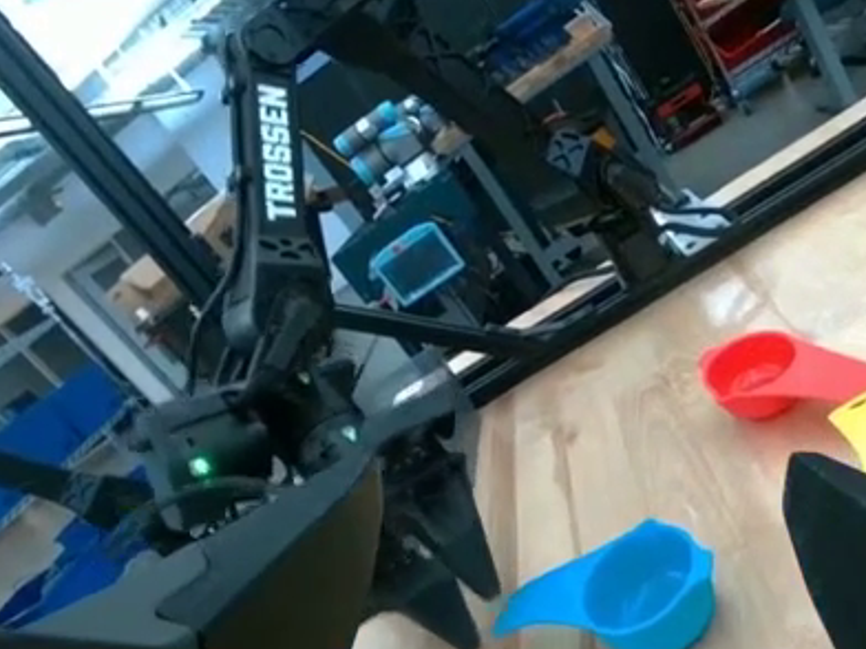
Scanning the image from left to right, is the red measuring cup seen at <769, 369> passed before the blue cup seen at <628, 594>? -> no
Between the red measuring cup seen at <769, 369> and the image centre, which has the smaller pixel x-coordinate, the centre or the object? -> the centre
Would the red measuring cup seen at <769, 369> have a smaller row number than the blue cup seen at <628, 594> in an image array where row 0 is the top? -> yes
